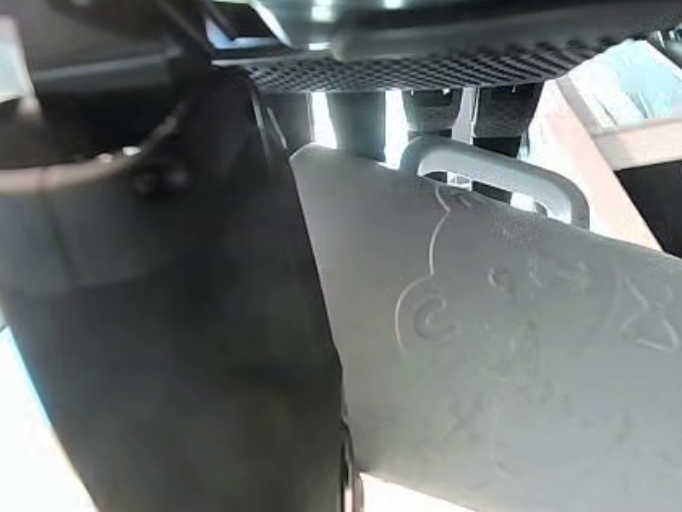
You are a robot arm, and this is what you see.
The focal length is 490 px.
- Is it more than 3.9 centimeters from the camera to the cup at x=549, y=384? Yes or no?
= yes
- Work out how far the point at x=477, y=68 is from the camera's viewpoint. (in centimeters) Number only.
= 7.7
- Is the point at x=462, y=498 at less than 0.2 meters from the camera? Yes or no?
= yes
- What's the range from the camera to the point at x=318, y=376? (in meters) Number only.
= 0.067
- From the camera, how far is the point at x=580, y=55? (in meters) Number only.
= 0.063
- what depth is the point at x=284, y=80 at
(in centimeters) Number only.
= 9.3
